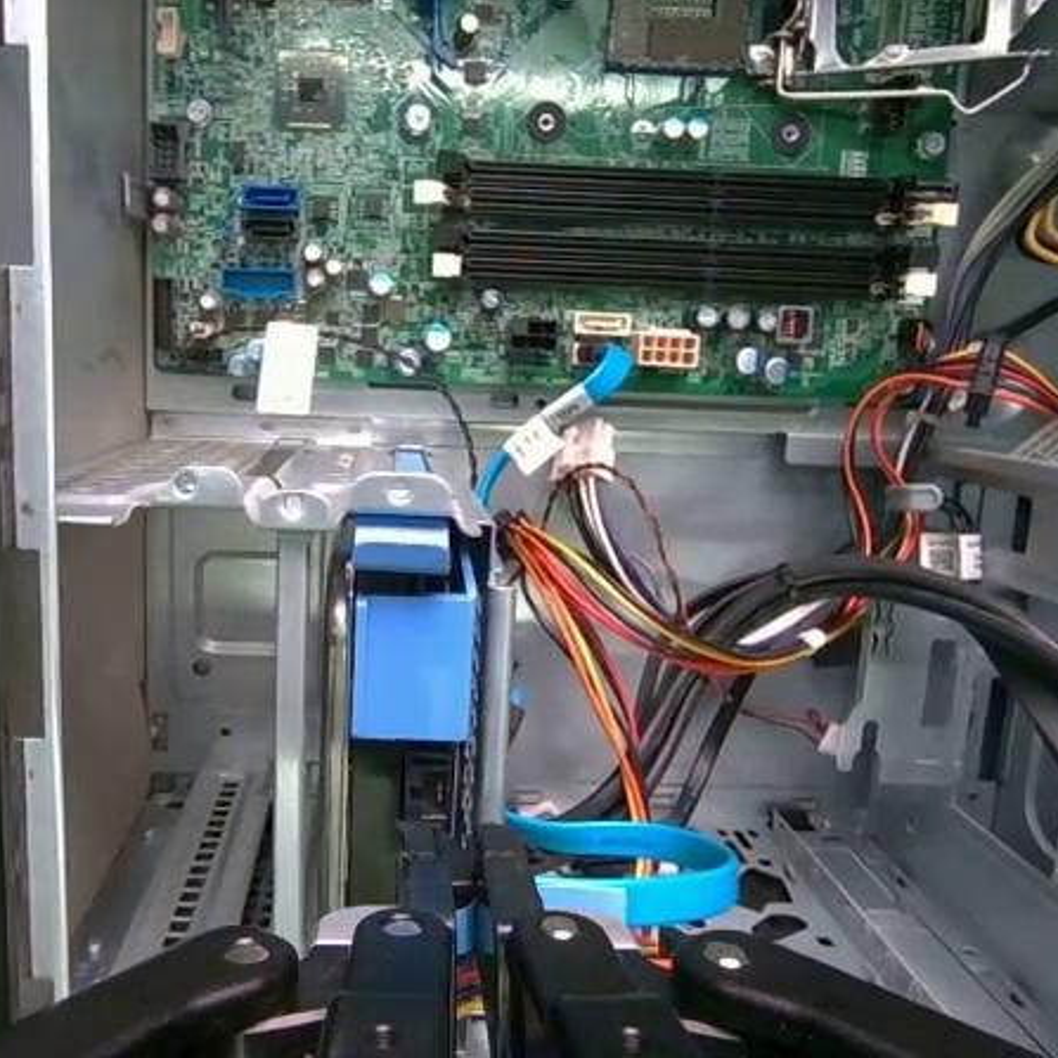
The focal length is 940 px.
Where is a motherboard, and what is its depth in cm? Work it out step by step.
Pixel: (493, 152)
Edges: (150, 160), (945, 160)
Size in pixels = 945 - 150 = 795 px
Real size: about 24.1 cm
Depth = focal length * real size / size in pixels = 940 * 24.1 / 795 = 28.5 cm
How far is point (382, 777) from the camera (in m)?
0.171
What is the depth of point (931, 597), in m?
0.237
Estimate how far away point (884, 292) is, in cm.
28.6
